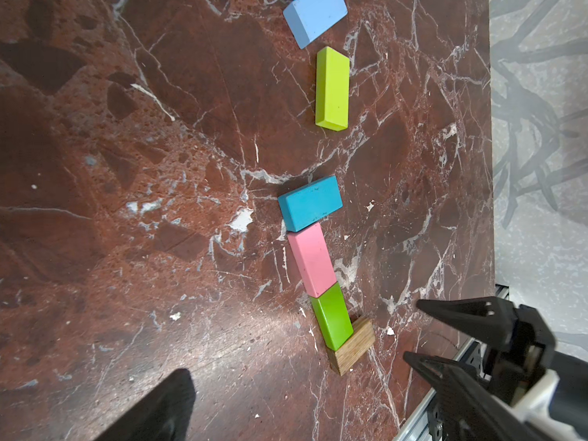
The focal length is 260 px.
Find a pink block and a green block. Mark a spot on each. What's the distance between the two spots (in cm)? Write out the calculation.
Pink block: at (306, 241), depth: about 23.0 cm
Green block: at (330, 307), depth: about 25.3 cm
Gap across the image: about 6.5 cm
Depth gap = 25.3 - 23.0 = 2.3 cm
Total distance = sqrt(gap across the image^2 + depth gap^2) = sqrt(6.5^2 + 2.3^2) = 6.9 cm
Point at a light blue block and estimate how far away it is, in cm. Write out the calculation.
Location: (309, 203)
Edge pixels: (304, 186), (318, 220)
Size in pixels = sqrt((318 - 304)^2 + (220 - 186)^2) = 37 px
Physical size: about 3.2 cm
Depth = focal length * physical size / size in pixels = 260 * 3.2 / 37 = 22.5 cm
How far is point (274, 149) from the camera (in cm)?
22.2
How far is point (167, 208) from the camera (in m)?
0.17
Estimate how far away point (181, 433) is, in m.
0.09
